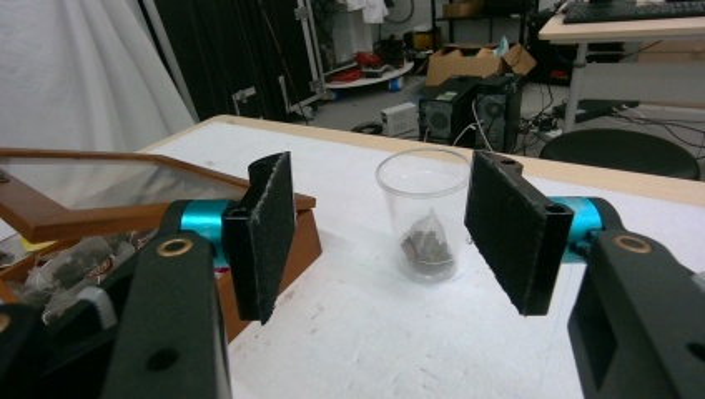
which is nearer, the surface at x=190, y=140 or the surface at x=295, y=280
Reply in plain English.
Measured from the camera, the closer of the surface at x=190, y=140 and the surface at x=295, y=280 is the surface at x=295, y=280.
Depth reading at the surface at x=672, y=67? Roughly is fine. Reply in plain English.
In this image, the depth of the surface at x=672, y=67 is roughly 1.4 meters.
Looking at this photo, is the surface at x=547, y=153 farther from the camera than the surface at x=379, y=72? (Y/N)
N
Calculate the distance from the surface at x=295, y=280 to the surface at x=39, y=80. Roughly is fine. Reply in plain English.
The actual distance between the surface at x=295, y=280 and the surface at x=39, y=80 is close to 1.8 meters.
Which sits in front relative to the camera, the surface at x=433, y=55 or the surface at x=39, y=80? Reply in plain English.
For the surface at x=433, y=55 versus the surface at x=39, y=80, closer to the camera is the surface at x=39, y=80.
